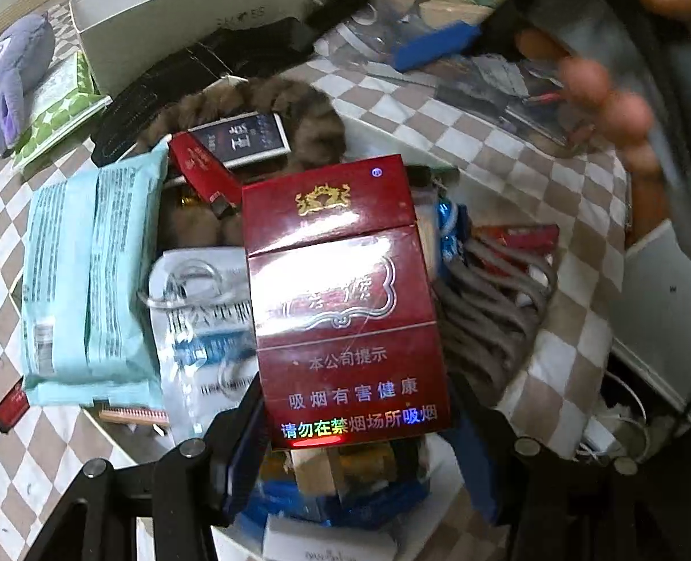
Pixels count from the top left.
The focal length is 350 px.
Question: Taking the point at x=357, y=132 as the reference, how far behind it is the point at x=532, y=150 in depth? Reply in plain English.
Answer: The point at x=532, y=150 is 6.3 centimeters farther back.

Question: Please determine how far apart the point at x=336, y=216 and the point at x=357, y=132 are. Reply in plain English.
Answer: Roughly 18.1 centimeters.

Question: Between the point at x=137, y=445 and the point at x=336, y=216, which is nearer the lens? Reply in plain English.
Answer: That's the point at x=336, y=216.

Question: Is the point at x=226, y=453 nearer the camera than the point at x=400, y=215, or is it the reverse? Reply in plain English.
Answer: The point at x=226, y=453 is closer.

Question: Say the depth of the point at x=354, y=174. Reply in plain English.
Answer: 11.0 centimeters, roughly.

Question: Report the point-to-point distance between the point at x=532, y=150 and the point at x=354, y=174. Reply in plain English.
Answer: About 31.1 centimeters, straight-line.

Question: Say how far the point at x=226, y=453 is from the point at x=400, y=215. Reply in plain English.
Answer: It comes to 8.3 centimeters.

